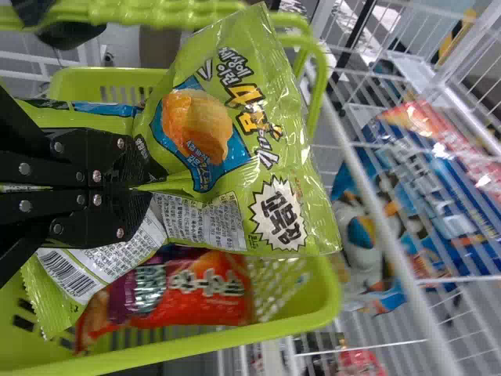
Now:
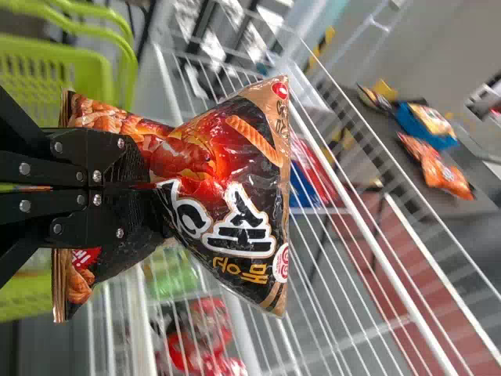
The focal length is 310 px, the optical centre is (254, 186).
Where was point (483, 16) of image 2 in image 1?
out of view
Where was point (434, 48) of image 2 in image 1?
out of view
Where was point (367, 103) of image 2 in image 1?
out of view
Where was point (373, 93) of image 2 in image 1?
out of view
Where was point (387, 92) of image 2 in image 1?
out of view
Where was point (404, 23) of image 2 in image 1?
out of view
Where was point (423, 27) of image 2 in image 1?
out of view
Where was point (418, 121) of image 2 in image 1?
out of view
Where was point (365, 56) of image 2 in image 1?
out of view
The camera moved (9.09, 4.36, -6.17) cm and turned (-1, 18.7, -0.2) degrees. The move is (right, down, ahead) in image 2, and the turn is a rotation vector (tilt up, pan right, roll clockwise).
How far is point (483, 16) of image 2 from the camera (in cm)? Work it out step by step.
Match in image 1: out of view, so can't triangulate
Estimated depth: about 152.5 cm
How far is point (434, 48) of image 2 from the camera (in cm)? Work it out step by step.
Match in image 1: out of view, so can't triangulate
Estimated depth: about 161.7 cm
